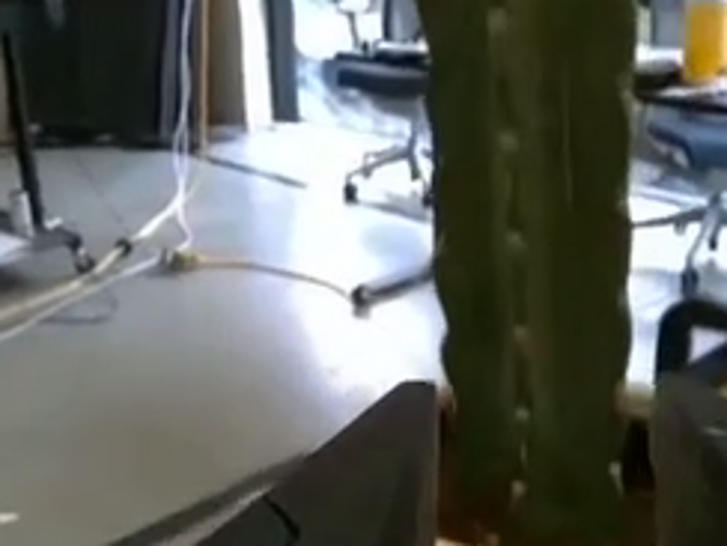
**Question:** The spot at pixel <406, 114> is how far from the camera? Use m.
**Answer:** approximately 3.675 metres

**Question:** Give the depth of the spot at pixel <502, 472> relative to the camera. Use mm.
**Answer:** approximately 319 millimetres

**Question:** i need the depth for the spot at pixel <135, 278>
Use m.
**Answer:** approximately 3.053 metres

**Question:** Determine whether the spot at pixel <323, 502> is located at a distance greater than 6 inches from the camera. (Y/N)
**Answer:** N

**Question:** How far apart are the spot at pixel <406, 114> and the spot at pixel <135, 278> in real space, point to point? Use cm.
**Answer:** approximately 123.1 centimetres

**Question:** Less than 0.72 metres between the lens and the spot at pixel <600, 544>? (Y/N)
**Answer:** Y

